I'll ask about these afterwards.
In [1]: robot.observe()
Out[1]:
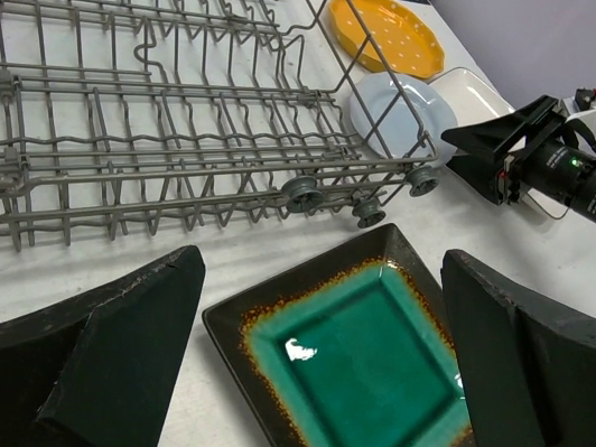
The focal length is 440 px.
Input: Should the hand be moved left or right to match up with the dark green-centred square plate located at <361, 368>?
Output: right
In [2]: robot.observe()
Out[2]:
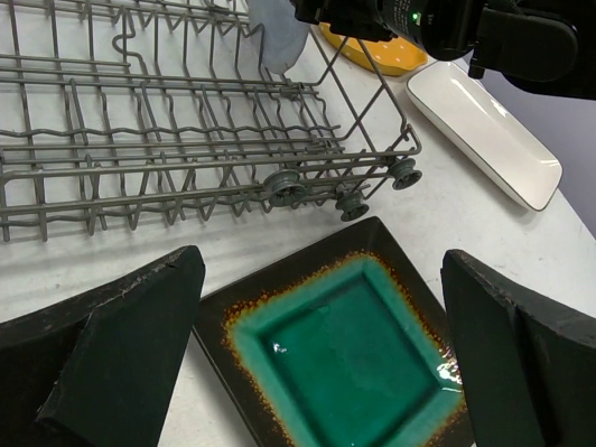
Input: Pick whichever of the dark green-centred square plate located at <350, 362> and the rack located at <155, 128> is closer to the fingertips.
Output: dark green-centred square plate
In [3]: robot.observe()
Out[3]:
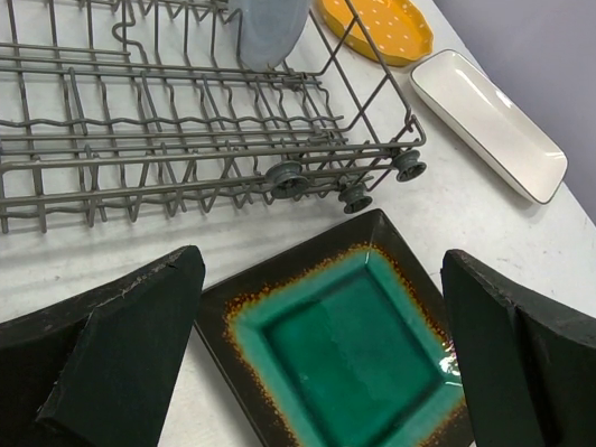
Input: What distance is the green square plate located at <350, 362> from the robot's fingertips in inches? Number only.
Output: 8.9
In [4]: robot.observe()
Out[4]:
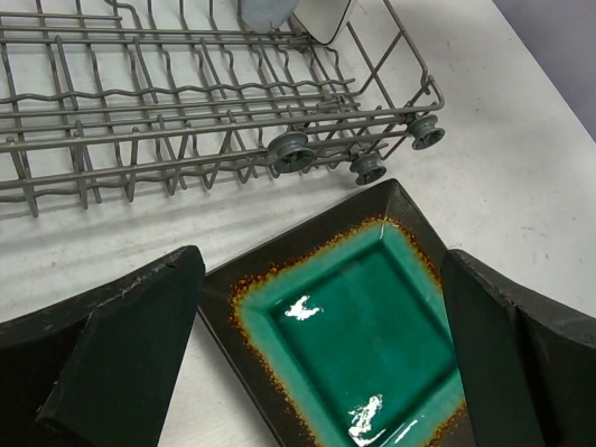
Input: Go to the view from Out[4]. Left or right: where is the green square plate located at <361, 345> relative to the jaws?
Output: right
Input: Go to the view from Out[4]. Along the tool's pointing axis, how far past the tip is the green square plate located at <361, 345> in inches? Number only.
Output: 1.9
